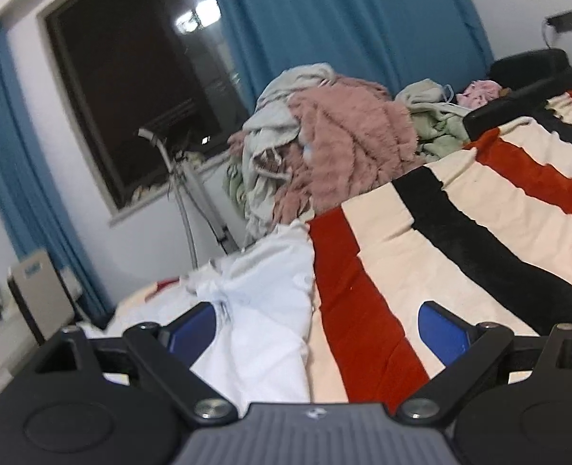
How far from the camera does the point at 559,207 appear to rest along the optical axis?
39.5 cm

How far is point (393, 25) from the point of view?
1582 millimetres

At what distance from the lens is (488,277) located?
370 mm

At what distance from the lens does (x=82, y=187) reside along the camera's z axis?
1823 mm

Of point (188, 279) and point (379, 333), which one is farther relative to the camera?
point (188, 279)

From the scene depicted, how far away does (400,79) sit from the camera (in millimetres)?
1664

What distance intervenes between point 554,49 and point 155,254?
2.303 meters

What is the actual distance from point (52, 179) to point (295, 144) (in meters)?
1.526

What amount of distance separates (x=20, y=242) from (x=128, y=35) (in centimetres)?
139.0

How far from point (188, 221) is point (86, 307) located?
0.895 m

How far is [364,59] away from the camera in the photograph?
164.1cm

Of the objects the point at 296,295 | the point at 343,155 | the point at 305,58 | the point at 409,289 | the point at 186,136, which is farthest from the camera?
the point at 186,136

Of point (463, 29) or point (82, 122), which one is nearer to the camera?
point (463, 29)

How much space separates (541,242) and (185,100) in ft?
6.196

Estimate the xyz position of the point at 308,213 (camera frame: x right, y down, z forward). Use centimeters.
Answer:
(8.5, -7.1, 132.8)

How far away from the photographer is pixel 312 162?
1.225 m

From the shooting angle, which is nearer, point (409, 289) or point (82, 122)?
point (409, 289)

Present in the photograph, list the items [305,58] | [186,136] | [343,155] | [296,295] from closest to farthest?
[296,295]
[343,155]
[305,58]
[186,136]

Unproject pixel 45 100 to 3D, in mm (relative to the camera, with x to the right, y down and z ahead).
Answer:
(-1478, -772, 1674)

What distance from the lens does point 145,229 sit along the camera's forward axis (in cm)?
188.3

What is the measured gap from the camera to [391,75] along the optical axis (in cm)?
164.4

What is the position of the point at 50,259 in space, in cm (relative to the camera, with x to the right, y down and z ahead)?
(-110.9, 13.4, 139.2)

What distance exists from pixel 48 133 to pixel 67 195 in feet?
1.301
